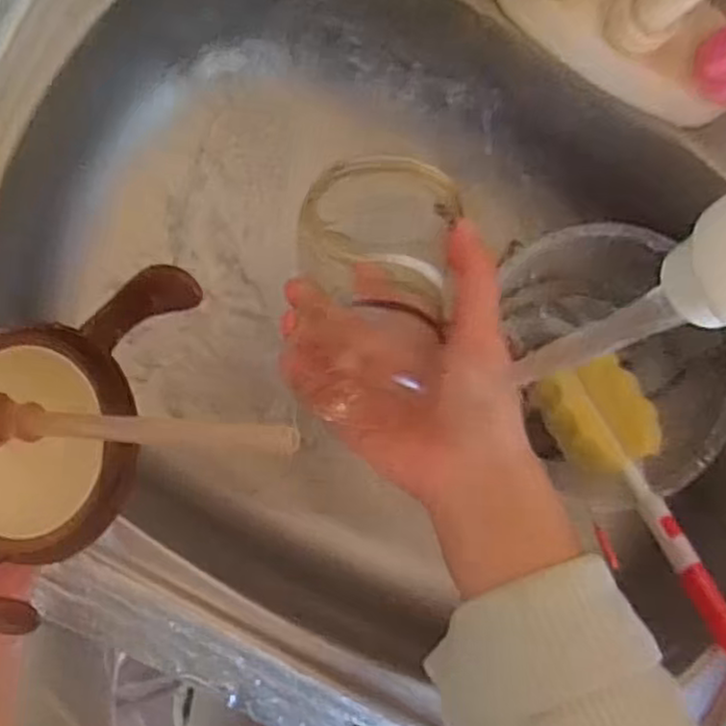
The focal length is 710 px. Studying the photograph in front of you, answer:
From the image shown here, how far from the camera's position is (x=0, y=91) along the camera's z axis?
33.1cm

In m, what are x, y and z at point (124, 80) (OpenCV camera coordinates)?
(-0.150, -0.170, 0.438)

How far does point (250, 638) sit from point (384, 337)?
168 mm

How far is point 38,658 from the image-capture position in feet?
1.72

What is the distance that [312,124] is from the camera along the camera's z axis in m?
0.48

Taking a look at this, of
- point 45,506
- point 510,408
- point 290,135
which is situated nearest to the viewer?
point 45,506

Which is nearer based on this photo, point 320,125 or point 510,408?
point 510,408

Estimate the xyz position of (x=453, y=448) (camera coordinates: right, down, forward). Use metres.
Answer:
(0.035, 0.039, 0.310)

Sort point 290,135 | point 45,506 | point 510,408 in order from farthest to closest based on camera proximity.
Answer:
point 290,135
point 510,408
point 45,506

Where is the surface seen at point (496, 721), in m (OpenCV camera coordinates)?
(0.051, 0.145, 0.285)

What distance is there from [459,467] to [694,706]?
0.23m

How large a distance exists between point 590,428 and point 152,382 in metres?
0.28

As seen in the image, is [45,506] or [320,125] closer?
[45,506]

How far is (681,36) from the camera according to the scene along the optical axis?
0.37 meters

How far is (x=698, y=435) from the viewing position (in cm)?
46.7

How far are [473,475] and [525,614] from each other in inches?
2.32

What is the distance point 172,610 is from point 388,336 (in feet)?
0.57

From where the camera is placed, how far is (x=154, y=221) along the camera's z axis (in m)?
0.46

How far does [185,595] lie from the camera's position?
346 mm

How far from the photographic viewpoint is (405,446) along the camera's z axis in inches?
12.51

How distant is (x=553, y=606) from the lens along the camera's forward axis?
11.28 inches
